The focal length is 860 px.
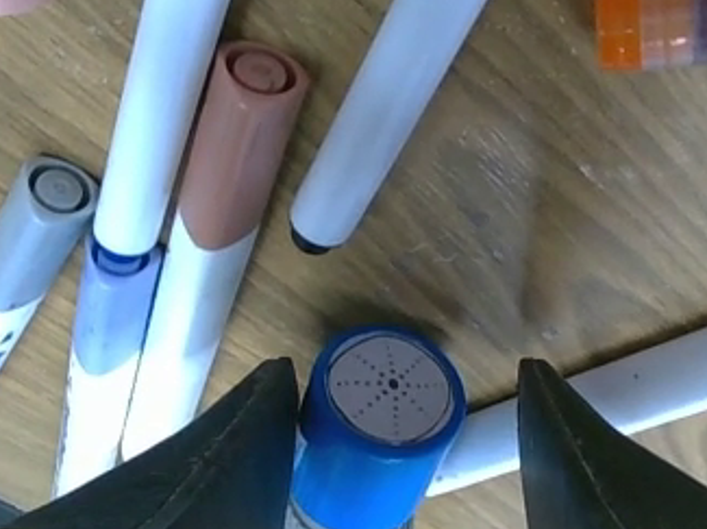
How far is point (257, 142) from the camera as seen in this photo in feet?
0.371

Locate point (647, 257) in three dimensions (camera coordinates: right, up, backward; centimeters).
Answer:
(4.6, 0.1, -13.0)

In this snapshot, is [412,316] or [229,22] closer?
[229,22]

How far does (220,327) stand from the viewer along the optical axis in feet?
0.503

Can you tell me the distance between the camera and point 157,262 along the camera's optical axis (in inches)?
5.65

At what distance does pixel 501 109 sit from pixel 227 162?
3.7 centimetres

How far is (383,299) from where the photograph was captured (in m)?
0.150

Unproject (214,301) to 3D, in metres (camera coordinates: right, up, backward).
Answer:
(-0.022, -0.006, -0.143)

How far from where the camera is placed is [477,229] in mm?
132

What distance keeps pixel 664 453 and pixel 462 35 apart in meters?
0.114

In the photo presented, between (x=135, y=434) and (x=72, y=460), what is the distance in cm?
1.9

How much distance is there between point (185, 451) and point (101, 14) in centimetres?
5.7

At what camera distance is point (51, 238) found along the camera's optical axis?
0.136m

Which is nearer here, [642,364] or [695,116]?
[695,116]

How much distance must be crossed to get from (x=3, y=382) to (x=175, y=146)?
103mm

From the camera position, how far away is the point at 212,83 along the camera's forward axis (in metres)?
0.111

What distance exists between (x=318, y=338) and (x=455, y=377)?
0.029 metres

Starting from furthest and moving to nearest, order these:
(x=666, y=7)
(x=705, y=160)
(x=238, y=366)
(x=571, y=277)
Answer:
1. (x=238, y=366)
2. (x=571, y=277)
3. (x=705, y=160)
4. (x=666, y=7)

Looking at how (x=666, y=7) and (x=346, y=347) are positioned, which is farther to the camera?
(x=346, y=347)

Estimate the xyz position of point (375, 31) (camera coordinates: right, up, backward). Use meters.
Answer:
(0.003, 0.029, -0.108)

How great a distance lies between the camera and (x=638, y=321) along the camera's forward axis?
0.466ft

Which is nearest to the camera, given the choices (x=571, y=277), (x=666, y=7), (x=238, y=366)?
(x=666, y=7)

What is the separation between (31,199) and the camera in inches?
5.16
